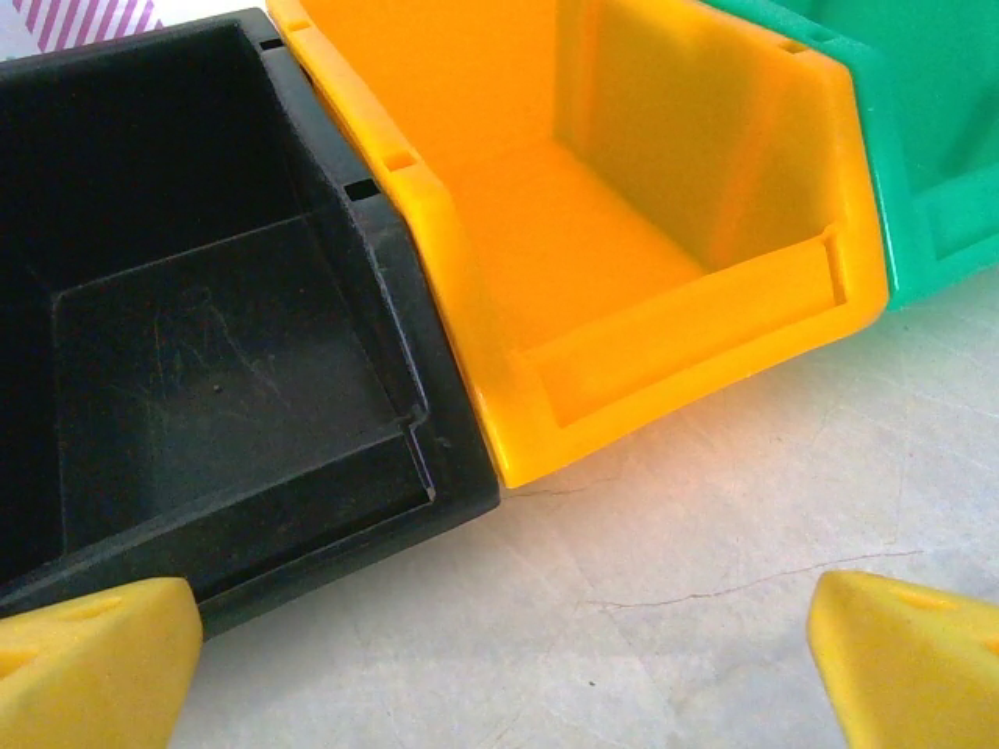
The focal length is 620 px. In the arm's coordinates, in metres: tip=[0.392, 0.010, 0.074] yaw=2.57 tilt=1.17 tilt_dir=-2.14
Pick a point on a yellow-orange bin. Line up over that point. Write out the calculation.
Yellow-orange bin: pixel (629, 180)
Spot straight below the gripper: (510, 707)
Gap right in the image ≈ 0.053 m
Gap up in the image ≈ 0.185 m
Image right, in the arm's axes = (cos(yaw), sin(yaw)) = (cos(2.57), sin(2.57)) = (-0.841, 0.541)
Image up, in the arm's axes = (-sin(yaw), cos(yaw)) = (-0.541, -0.841)
Move = gap right × image right + gap up × image up = 0.053 × (-0.841, 0.541) + 0.185 × (-0.541, -0.841) = (-0.145, -0.127) m
Target = tip + move = (0.392, 0.010) + (-0.145, -0.127) = (0.247, -0.117) m
Length of the move = √((-0.145)² + (-0.127)²) = 0.193 m
Lined up to begin with (within 0.02 m)? 0.193 ≥ 0.02, so no
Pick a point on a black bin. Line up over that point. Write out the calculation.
Black bin: pixel (238, 417)
Spot straight below the gripper: (510, 707)
Gap right in the image ≈ -0.085 m
Gap up in the image ≈ 0.083 m
Image right, in the arm's axes = (cos(yaw), sin(yaw)) = (cos(2.57), sin(2.57)) = (-0.841, 0.541)
Image up, in the arm's axes = (-sin(yaw), cos(yaw)) = (-0.541, -0.841)
Move = gap right × image right + gap up × image up = -0.085 × (-0.841, 0.541) + 0.083 × (-0.541, -0.841) = (0.027, -0.116) m
Target = tip + move = (0.392, 0.010) + (0.027, -0.116) = (0.419, -0.106) m
Length of the move = √(0.027² + (-0.116)²) = 0.119 m
Lined up to begin with (within 0.02 m)? 0.119 ≥ 0.02, so no
